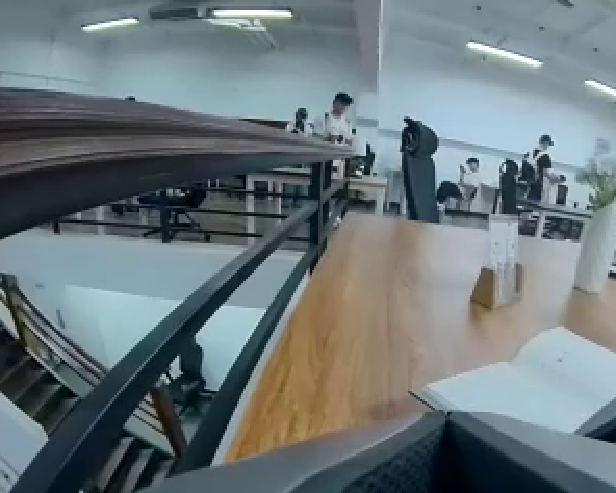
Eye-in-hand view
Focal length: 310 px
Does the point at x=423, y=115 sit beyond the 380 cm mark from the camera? yes
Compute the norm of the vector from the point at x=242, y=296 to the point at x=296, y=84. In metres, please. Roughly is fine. 3.99 m
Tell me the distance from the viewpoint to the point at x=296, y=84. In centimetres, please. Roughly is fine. 537 cm
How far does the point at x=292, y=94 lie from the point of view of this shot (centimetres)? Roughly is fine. 541 cm
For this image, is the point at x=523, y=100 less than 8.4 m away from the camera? yes
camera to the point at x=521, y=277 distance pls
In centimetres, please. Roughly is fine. 45 cm
